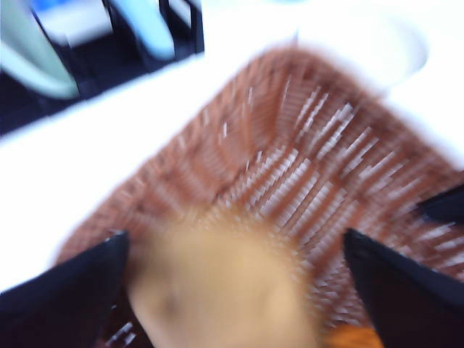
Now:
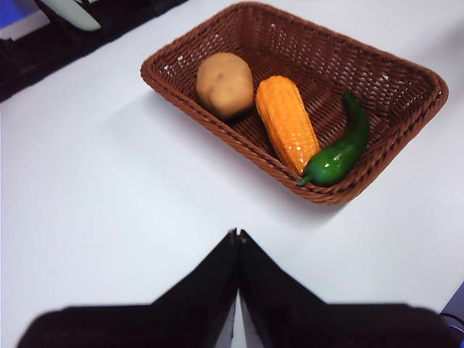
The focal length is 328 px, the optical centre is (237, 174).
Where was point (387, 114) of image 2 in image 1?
hidden
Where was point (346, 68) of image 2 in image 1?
hidden
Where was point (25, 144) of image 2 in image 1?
out of view
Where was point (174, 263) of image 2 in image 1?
out of view
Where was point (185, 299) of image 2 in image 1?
on the gripper
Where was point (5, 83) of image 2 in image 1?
out of view
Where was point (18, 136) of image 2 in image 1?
out of view
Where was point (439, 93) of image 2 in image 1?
out of view
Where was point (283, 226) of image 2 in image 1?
out of view
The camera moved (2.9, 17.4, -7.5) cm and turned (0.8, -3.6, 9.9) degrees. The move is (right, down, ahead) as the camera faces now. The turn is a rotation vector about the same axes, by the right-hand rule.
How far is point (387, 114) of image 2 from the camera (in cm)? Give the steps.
Match in image 1: hidden, so can't triangulate
Depth by eye ≈ 37.6 cm
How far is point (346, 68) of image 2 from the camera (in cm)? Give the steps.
Match in image 1: hidden, so can't triangulate
Depth by eye ≈ 39.2 cm
